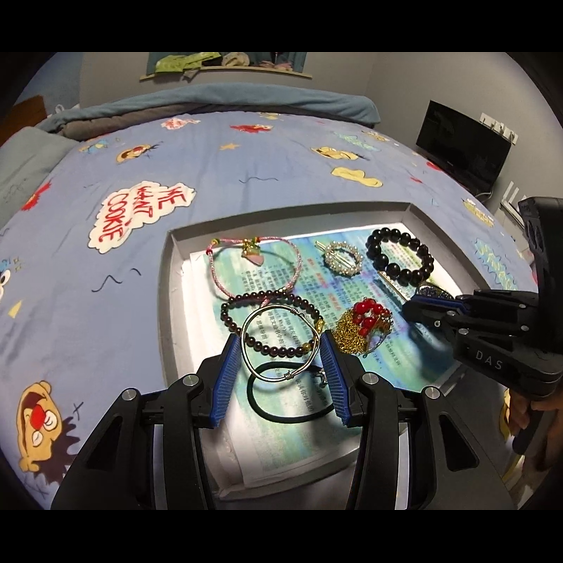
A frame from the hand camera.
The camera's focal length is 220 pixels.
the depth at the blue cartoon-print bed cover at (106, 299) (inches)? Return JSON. {"value_in": 5.7}
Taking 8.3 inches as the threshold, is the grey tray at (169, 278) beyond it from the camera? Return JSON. {"value": false}
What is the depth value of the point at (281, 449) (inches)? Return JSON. {"value_in": 3.9}
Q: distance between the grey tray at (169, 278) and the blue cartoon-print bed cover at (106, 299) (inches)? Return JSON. {"value_in": 2.9}
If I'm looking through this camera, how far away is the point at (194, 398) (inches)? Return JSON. {"value_in": 2.7}
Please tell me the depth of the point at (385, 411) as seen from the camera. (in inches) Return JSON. {"value_in": 2.3}
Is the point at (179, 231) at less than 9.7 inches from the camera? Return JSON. {"value": true}
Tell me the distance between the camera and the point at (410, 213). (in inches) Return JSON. {"value_in": 9.7}
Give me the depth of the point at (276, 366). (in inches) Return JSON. {"value_in": 5.2}
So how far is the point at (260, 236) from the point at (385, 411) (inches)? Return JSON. {"value_in": 7.0}
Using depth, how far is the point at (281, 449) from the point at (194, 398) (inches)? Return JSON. {"value_in": 2.7}
